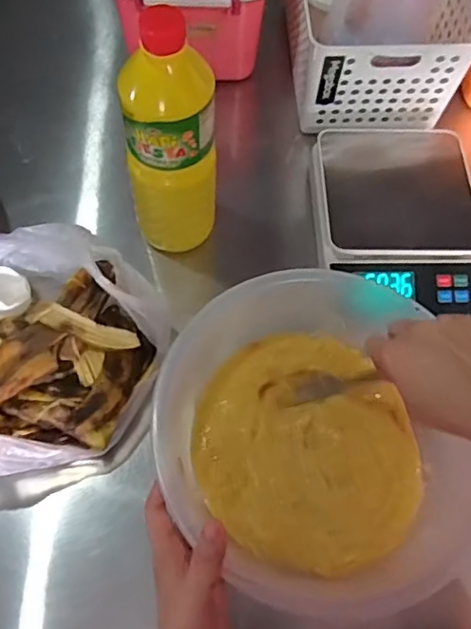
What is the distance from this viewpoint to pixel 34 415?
0.49 meters

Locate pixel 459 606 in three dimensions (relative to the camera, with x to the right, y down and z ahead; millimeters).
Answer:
(189, 246, 531)

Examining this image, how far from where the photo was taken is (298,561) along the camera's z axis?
45.4 cm

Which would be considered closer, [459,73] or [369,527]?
[369,527]

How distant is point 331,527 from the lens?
0.47 meters

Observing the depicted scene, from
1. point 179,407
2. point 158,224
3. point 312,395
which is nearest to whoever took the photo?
point 179,407

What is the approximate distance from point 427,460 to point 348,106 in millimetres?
376

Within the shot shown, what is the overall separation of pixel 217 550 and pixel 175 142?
0.954 feet

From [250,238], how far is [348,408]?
1.107 feet

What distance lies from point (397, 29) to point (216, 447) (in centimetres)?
43.9

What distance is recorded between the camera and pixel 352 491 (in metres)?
0.48

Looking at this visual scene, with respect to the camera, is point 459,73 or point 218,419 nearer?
point 218,419

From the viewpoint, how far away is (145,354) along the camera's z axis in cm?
52.6

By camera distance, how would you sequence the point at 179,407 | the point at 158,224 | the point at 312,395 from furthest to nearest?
the point at 158,224
the point at 312,395
the point at 179,407

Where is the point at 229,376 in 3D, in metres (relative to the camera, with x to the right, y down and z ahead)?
(-0.006, 0.052, 0.505)

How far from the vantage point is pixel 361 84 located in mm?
609

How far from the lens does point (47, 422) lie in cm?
49.0

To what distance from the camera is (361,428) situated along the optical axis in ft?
1.66

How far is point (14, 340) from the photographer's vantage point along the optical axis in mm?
492

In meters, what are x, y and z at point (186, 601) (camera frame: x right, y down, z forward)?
(-0.031, 0.177, 0.382)

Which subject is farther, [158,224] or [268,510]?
[158,224]

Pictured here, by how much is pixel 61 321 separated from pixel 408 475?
315 millimetres

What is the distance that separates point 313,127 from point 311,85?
66mm
